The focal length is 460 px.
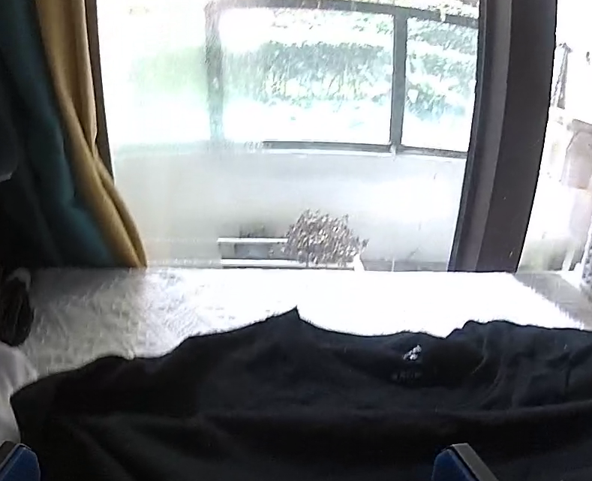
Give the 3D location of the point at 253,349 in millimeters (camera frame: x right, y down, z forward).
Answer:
(-30, 78, 324)

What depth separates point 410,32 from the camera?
46.3cm

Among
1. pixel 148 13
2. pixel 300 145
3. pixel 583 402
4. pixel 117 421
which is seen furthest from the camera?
pixel 300 145

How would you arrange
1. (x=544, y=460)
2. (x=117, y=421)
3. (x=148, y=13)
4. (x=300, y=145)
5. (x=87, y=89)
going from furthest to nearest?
(x=300, y=145), (x=148, y=13), (x=87, y=89), (x=544, y=460), (x=117, y=421)

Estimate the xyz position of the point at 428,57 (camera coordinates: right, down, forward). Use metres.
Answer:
(0.152, -0.208, 0.479)

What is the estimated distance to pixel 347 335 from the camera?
0.352 m

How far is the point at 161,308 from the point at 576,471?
0.348 m

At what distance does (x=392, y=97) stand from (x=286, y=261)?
232mm

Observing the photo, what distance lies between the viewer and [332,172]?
0.528 meters

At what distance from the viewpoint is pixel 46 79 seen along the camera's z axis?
307 mm

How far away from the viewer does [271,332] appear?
1.100ft

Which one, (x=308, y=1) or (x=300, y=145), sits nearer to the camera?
(x=308, y=1)

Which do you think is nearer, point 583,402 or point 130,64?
point 583,402

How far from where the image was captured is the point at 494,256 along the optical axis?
0.525 meters

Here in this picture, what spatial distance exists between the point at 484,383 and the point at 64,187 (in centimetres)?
37.4

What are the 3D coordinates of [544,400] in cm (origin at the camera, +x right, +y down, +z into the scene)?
(18.3, 10.6, 28.6)

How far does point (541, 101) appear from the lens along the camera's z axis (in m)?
0.447

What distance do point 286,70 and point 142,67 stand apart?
146mm

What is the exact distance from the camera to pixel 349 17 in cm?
44.9

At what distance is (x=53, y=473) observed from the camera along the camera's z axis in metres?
0.169

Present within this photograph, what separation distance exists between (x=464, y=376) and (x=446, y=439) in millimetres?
72

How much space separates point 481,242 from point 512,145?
0.395ft

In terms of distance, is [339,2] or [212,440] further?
[339,2]
